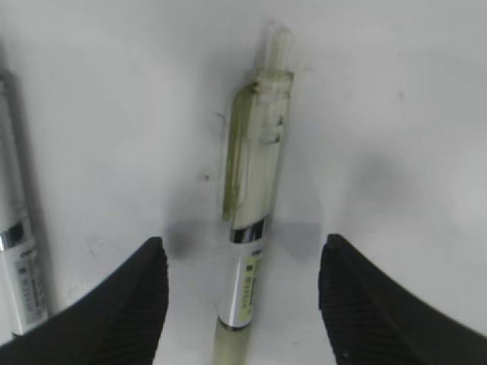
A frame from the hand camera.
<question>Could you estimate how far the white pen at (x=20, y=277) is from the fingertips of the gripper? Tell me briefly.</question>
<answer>The white pen at (x=20, y=277) is located 70mm from the end effector's fingertips.</answer>
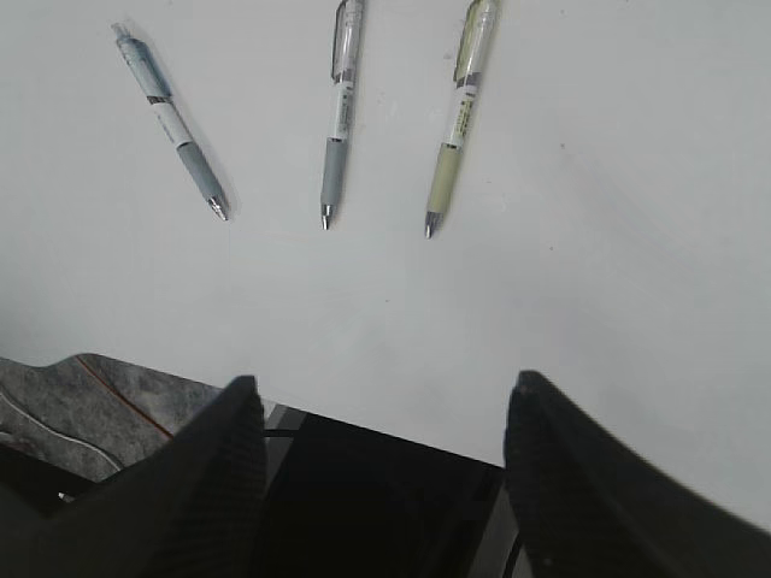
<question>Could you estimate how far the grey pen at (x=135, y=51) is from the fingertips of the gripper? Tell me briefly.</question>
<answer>The grey pen at (x=135, y=51) is located 355mm from the end effector's fingertips.</answer>
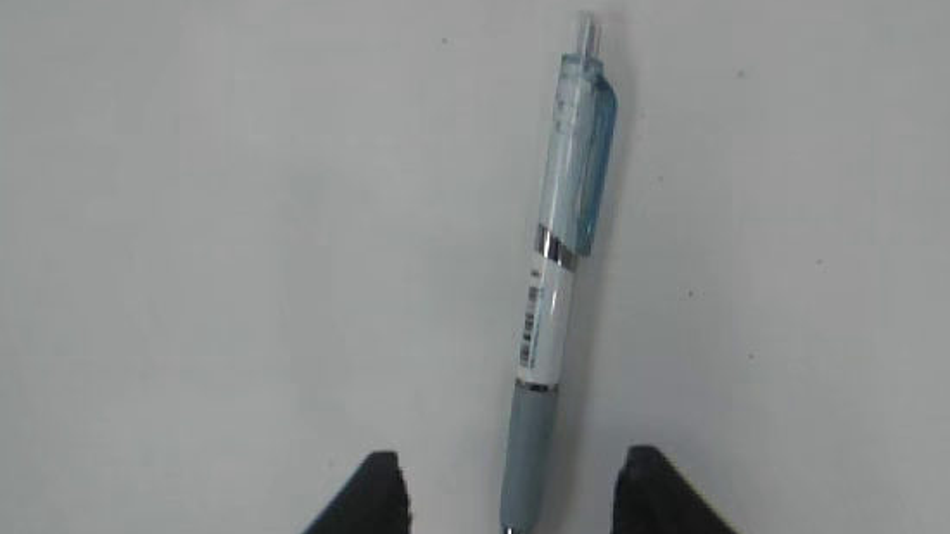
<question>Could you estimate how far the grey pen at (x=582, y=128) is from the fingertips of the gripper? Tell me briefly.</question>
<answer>The grey pen at (x=582, y=128) is located 115mm from the end effector's fingertips.</answer>
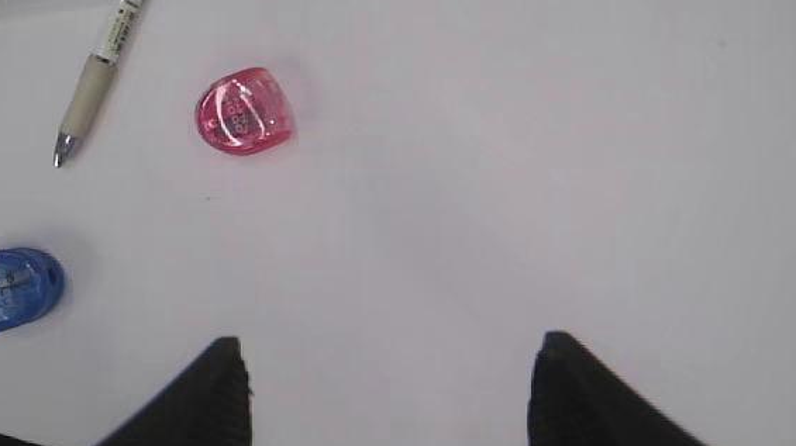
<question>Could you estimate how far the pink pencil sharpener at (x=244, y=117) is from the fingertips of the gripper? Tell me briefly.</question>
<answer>The pink pencil sharpener at (x=244, y=117) is located 218mm from the end effector's fingertips.</answer>
